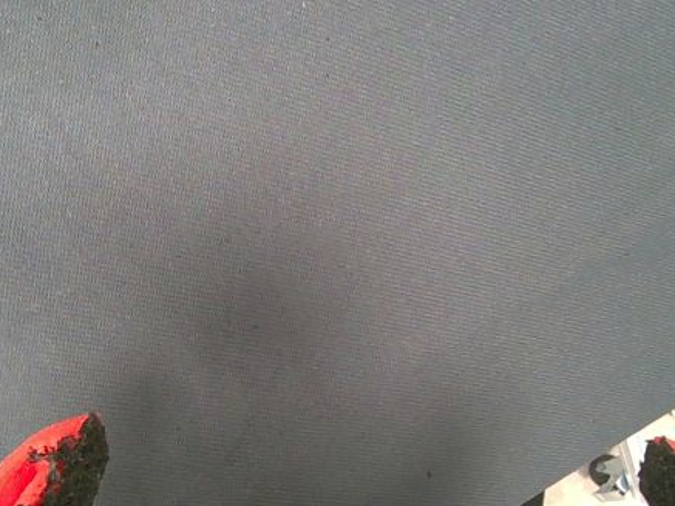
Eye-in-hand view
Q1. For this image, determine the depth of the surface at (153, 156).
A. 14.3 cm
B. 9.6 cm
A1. A

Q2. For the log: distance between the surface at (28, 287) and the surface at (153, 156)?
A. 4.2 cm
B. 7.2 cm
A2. A

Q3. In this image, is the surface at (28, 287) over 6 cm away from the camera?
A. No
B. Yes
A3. B

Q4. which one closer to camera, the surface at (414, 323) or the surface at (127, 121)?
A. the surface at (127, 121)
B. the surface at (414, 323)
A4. A

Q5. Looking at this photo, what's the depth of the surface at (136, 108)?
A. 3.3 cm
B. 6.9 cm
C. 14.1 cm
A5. C

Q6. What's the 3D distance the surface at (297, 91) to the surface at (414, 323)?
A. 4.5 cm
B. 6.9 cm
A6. B

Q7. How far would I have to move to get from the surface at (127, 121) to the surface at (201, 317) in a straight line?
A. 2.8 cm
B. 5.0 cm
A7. B

